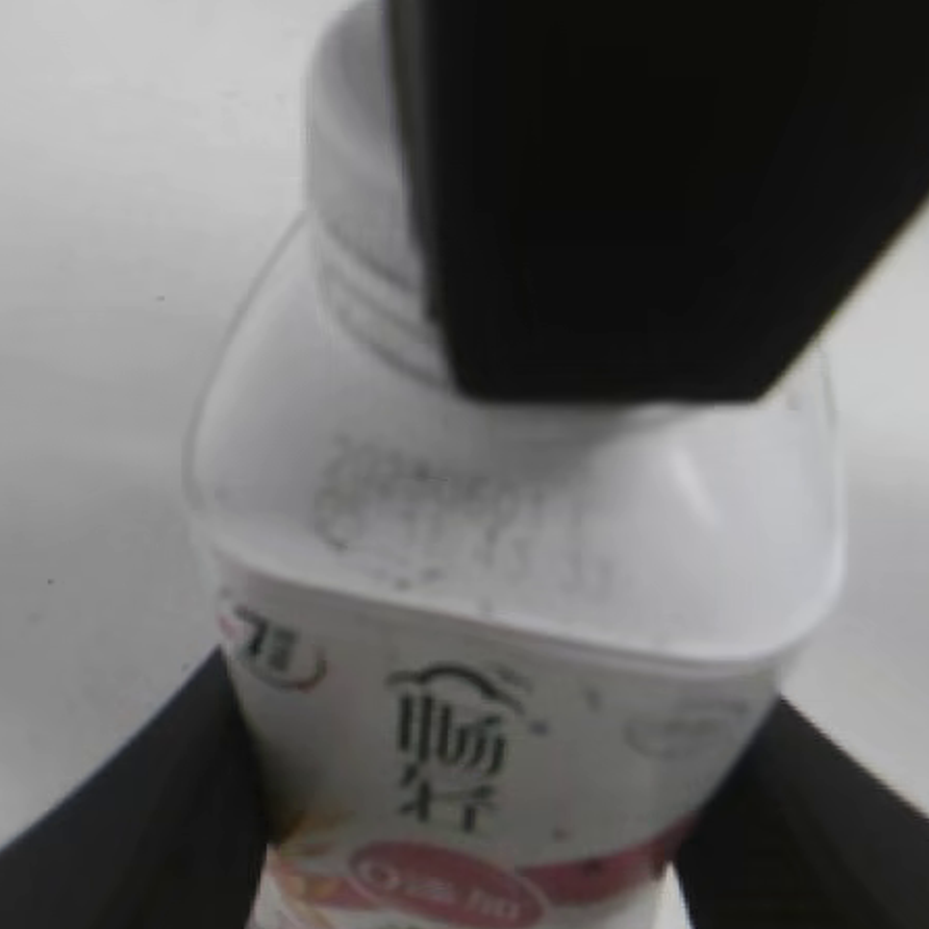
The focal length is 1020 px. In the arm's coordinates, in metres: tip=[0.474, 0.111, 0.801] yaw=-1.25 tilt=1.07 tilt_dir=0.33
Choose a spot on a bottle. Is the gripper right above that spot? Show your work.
Bottle: pixel (513, 634)
Going straight down, the gripper lands at: (467, 810)
Gap right in the image ≈ 0.003 m
Gap up in the image ≈ -0.020 m (measured in the arm's xy plane; from this camera angle, the point appears above the landing spot)
Image right, in the arm's axes = (cos(yaw), sin(yaw)) = (cos(-1.25), sin(-1.25)) = (0.315, -0.949)
Image up, in the arm's axes = (-sin(yaw), cos(yaw)) = (0.949, 0.315)
Move = gap right × image right + gap up × image up = 0.003 × (0.315, -0.949) + (-0.020) × (0.949, 0.315) = (-0.018, -0.009) m
Target = tip + move = (0.474, 0.111) + (-0.018, -0.009) = (0.456, 0.102) m
Distance to move = √((-0.018)² + (-0.009)²) = 0.02012 m
Lined up (within 0.02 m)? 0.02012 ≥ 0.02, so no
